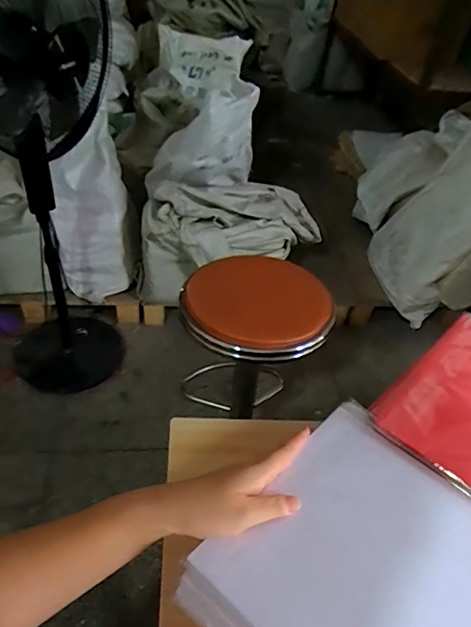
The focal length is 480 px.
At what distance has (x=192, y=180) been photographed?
1847 mm

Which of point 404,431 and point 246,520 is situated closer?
point 246,520

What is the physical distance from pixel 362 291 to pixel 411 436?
164.4 centimetres

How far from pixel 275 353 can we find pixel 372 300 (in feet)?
3.974

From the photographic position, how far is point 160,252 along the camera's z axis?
168.9 cm

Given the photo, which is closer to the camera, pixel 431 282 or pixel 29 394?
pixel 29 394

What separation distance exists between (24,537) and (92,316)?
5.226 ft

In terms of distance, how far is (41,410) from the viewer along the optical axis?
5.174 ft

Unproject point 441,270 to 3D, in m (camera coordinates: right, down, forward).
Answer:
(0.821, -0.162, 2.003)

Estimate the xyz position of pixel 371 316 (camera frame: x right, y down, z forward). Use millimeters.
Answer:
(555, 19, 2023)

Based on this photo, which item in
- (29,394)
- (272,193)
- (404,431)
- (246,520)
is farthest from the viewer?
(272,193)

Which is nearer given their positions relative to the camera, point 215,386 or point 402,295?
point 215,386

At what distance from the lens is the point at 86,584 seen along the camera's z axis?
0.363 metres

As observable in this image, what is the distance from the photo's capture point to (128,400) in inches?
63.07

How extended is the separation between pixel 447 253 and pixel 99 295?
1360 millimetres

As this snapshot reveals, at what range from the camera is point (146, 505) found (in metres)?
0.351

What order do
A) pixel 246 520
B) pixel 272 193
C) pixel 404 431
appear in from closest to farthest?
pixel 246 520, pixel 404 431, pixel 272 193

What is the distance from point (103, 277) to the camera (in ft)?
5.876

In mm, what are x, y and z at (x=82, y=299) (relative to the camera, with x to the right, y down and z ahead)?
(-595, -51, 1836)

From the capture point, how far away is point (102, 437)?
155.4 cm

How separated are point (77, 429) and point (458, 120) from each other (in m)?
2.263

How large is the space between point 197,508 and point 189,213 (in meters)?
1.475

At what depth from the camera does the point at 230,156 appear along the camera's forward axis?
178.7cm
